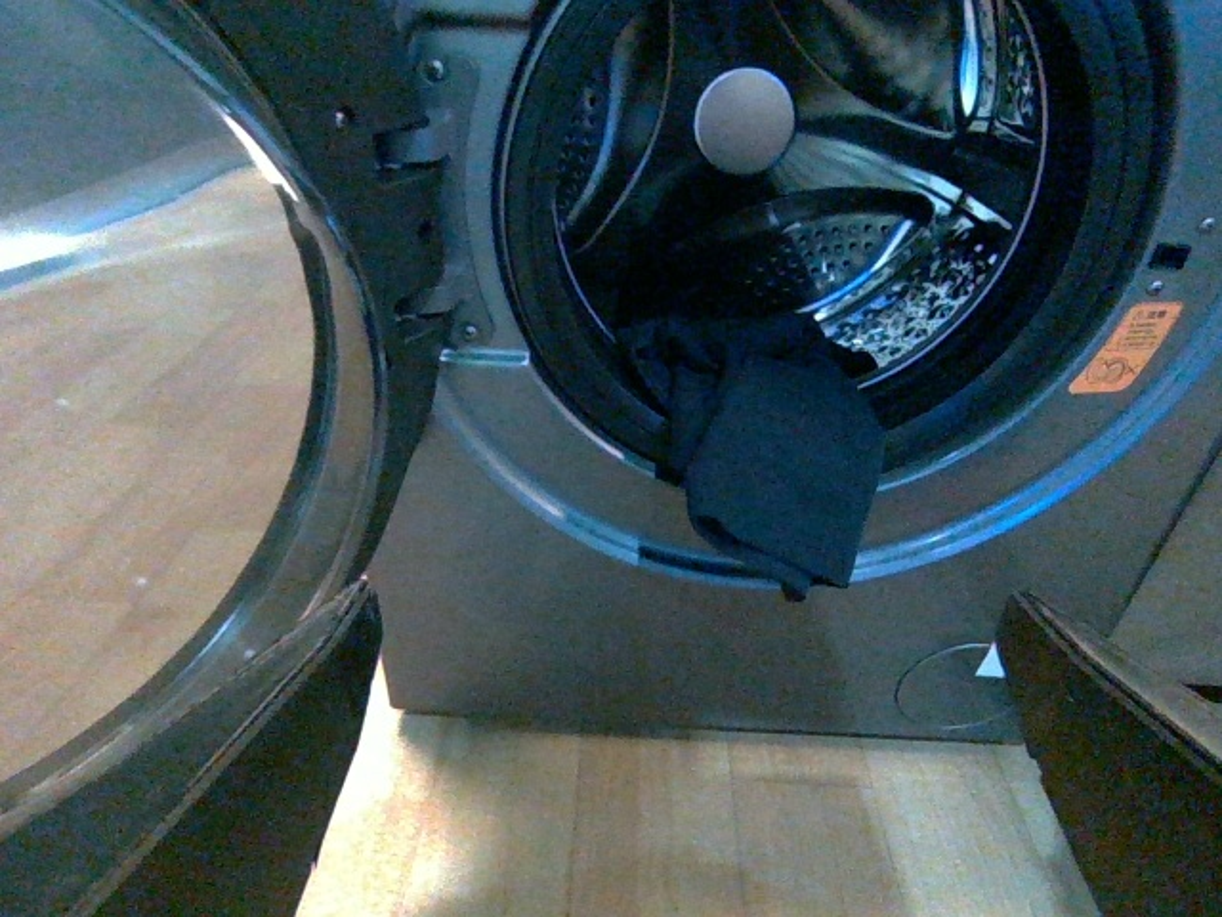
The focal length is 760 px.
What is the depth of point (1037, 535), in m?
0.55
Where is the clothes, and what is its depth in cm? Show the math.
Location: (776, 467)
Edge pixels: (682, 477), (870, 407)
Size in the image = √((870 - 682)² + (477 - 407)²) = 201 px
True size ≈ 14.7 cm
Distance from the camera = focal length × true size / size in the image = 760 × 14.7 / 201 = 55.6 cm
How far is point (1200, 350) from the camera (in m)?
0.47
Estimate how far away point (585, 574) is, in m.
0.57
